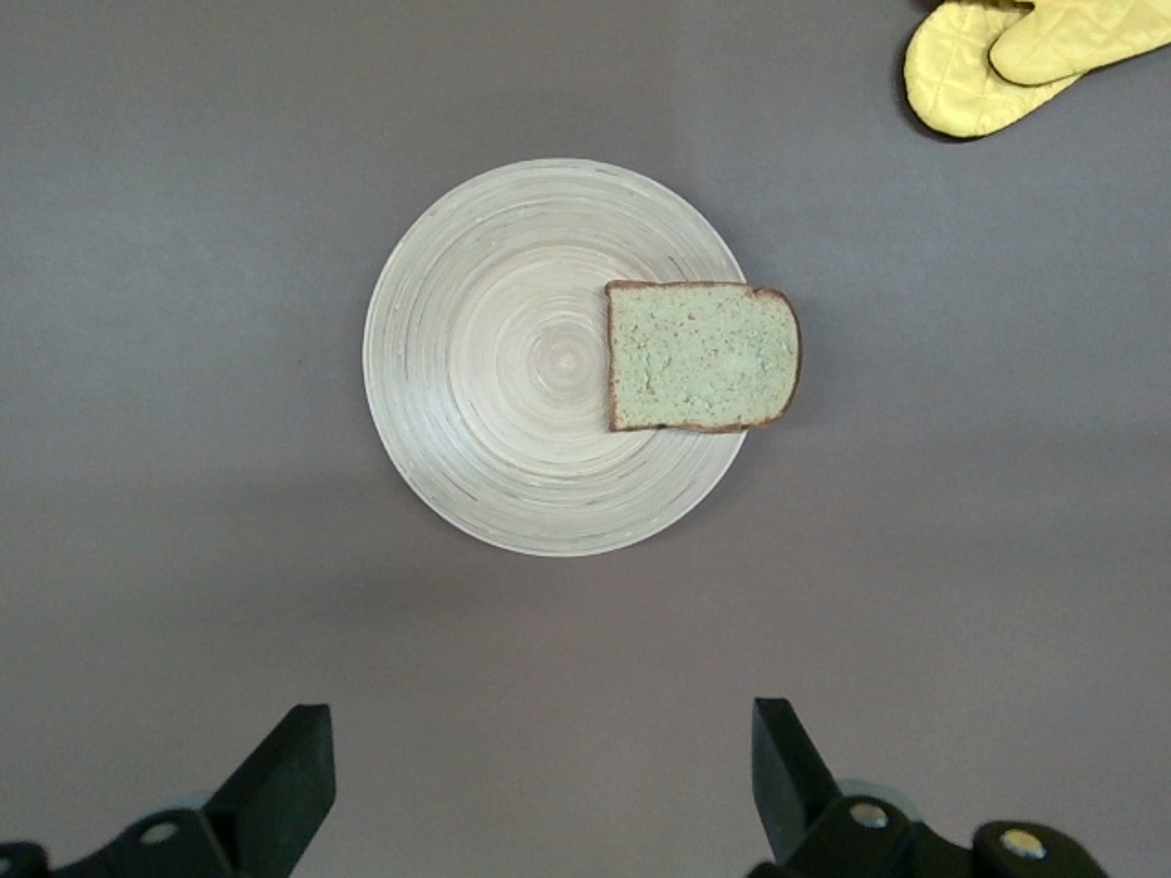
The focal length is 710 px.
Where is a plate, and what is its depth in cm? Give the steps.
Location: (485, 319)
Endpoints: (551, 159), (556, 555)
Apparent size = √((556 - 551)² + (555 - 159)²) = 396 px
True size ≈ 29.9 cm
Depth = focal length · true size / apparent size = 710 · 29.9 / 396 = 53.6 cm
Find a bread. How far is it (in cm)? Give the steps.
Location: (705, 355)
Endpoints: (610, 356), (800, 356)
Apparent size = 800 - 610 = 190 px
True size ≈ 14.0 cm
Depth = focal length · true size / apparent size = 710 · 14.0 / 190 = 52.3 cm
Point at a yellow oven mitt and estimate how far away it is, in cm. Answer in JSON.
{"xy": [1067, 37], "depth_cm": 50.3}
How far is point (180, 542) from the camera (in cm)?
59.9
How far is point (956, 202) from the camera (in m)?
0.546
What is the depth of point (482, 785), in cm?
62.5
